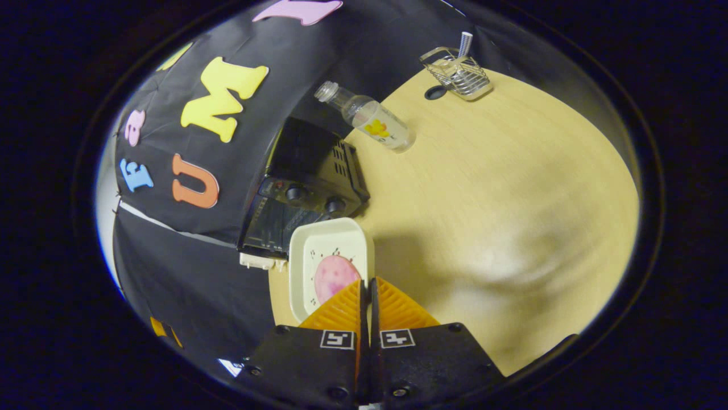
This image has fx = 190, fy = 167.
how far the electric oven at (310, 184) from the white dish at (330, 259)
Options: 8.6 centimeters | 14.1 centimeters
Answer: 14.1 centimeters
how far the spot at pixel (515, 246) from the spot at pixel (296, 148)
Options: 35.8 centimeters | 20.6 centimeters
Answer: 35.8 centimeters
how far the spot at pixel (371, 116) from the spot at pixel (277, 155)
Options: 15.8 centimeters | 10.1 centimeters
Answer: 15.8 centimeters
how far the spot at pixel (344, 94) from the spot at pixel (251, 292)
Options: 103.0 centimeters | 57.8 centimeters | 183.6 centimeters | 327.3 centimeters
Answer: 103.0 centimeters
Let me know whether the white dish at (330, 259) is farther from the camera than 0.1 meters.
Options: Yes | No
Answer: Yes
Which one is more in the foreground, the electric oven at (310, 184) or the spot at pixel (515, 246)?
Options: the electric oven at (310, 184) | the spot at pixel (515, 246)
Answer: the spot at pixel (515, 246)
